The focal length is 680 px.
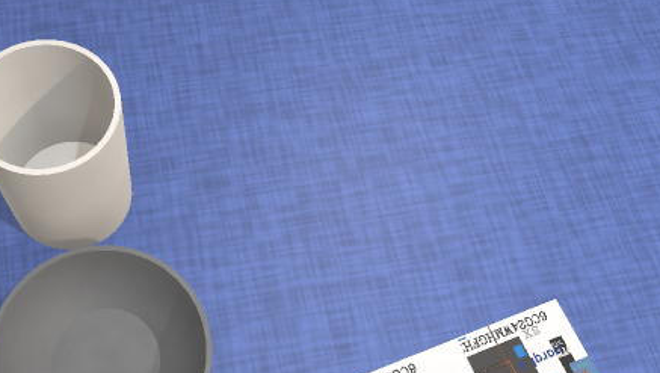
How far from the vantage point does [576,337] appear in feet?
1.448

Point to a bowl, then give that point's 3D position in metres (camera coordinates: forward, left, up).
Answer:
(98, 357), at (0.366, 0.131, -0.097)

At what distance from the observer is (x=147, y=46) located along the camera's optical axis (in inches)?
18.13

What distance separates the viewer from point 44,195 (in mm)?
316

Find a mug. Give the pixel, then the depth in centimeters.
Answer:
(44, 129), 39.1 centimeters

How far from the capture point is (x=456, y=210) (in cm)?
46.0

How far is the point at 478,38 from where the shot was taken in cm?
52.1

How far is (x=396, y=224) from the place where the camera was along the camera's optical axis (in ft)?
1.465
